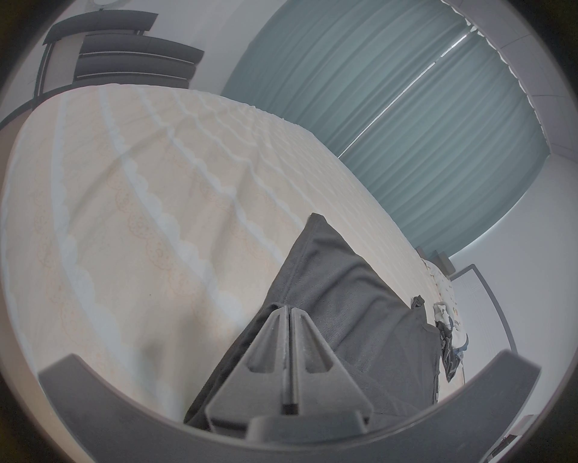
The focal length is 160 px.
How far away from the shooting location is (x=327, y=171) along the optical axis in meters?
0.537

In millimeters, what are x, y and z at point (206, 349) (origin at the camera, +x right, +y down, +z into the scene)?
(-53, 76, 78)

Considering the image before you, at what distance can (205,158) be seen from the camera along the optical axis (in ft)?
0.589

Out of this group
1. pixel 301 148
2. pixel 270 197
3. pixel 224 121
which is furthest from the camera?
pixel 301 148

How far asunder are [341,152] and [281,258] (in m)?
1.553

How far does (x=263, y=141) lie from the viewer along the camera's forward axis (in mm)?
338

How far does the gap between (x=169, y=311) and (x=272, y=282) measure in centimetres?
8.9

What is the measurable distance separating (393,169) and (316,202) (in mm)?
1440

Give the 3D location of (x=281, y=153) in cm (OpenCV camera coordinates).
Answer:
(-1.9, -18.9, 35.7)

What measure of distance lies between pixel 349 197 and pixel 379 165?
44.59 inches

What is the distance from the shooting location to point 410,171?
1.201m

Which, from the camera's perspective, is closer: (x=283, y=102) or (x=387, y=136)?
(x=387, y=136)

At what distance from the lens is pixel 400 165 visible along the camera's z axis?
1.216 m

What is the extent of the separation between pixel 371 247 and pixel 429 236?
1701 millimetres

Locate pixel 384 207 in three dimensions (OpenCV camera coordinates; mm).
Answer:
(989, -247, 1445)

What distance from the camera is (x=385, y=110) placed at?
3.464 feet

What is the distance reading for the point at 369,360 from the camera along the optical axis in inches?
5.14

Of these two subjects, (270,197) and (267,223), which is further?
(270,197)

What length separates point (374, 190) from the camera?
4.633ft

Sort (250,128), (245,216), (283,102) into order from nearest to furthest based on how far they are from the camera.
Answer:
1. (245,216)
2. (250,128)
3. (283,102)

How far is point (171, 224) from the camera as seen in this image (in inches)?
4.28

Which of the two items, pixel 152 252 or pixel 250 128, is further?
pixel 250 128

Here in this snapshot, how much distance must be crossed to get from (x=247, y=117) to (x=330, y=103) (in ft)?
4.344
